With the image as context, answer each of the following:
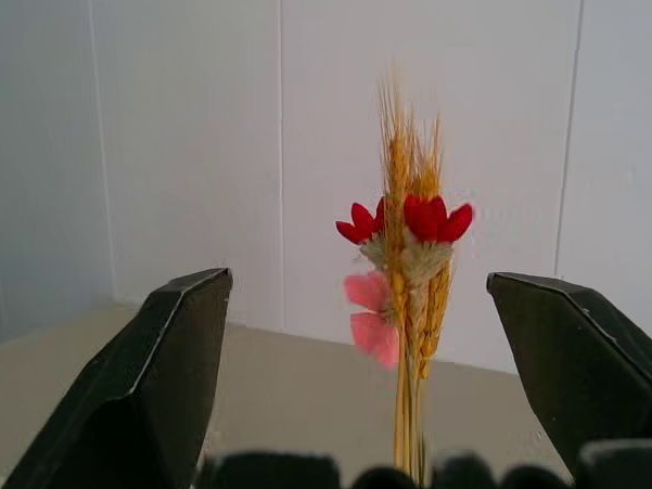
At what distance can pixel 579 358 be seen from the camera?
0.230ft

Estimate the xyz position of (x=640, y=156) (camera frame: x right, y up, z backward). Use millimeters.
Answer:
(375, 105, -502)

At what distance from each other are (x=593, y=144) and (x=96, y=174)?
0.85m

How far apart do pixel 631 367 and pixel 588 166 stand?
0.55m

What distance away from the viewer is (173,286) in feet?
0.27

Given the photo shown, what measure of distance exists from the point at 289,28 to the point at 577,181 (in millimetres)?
463

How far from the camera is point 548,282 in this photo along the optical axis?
86mm

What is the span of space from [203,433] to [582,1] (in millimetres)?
621

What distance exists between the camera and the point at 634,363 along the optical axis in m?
0.06

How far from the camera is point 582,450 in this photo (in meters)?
0.07

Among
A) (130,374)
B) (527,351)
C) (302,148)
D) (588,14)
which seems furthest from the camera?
(302,148)

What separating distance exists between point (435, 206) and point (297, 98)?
0.59 metres

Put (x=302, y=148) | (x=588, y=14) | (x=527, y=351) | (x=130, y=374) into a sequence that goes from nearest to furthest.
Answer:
(x=130, y=374)
(x=527, y=351)
(x=588, y=14)
(x=302, y=148)

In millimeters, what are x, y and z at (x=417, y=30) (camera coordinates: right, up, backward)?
(125, 294, -582)

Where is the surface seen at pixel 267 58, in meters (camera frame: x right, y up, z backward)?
(-0.092, 0.295, -0.671)

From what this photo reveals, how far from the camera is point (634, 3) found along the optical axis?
479mm

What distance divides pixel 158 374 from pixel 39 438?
1.6 centimetres

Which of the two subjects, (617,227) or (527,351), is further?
(617,227)

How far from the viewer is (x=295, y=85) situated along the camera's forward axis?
26.10 inches

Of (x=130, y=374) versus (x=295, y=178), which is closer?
(x=130, y=374)

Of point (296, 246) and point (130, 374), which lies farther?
point (296, 246)

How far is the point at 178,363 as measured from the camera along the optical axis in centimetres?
7.0

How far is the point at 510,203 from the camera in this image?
56.2 cm
